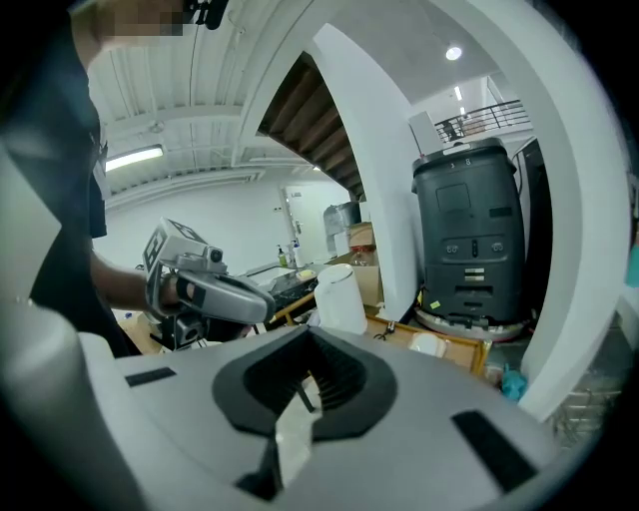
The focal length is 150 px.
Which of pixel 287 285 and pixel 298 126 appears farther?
pixel 298 126

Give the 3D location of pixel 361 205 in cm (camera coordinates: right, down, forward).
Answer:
(56.0, -57.7, 164.0)

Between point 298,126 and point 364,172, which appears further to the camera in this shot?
point 298,126

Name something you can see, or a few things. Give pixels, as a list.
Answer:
- dark grey machine (468, 241)

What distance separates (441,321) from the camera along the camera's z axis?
26.94 inches

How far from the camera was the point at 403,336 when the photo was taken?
0.43 meters

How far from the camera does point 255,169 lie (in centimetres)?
266.4

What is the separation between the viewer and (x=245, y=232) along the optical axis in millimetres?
2964

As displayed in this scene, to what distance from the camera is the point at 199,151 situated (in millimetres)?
1840

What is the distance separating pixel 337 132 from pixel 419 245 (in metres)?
1.80

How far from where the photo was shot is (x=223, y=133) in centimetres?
168.4

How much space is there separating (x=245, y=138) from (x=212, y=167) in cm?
120.2

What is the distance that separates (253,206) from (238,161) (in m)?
1.02

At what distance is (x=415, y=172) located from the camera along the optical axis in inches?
25.56

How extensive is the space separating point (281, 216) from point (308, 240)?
86.9cm

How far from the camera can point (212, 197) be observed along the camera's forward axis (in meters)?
2.61

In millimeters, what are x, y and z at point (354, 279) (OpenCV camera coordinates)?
(150, 88, 525)
